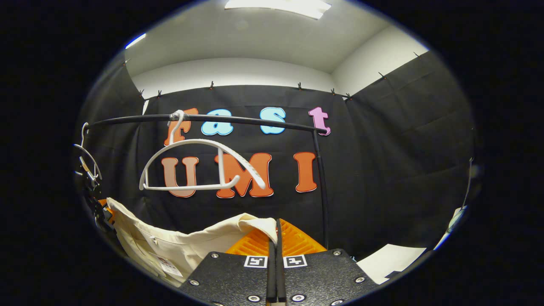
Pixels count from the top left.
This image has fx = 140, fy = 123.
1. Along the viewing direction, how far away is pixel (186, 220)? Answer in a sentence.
From where the picture was taken, pixel (186, 220) is about 71.8 centimeters away.
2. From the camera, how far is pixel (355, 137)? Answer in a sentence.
Relative to the camera, pixel (355, 137) sits at a depth of 109.0 centimeters.
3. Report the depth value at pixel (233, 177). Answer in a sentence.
The depth of pixel (233, 177) is 84.2 centimeters.
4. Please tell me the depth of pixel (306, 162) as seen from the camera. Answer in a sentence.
Along the camera's viewing axis, pixel (306, 162) is 96.4 centimeters out.
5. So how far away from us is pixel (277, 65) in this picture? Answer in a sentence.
Pixel (277, 65) sits 172.2 centimeters from the camera.
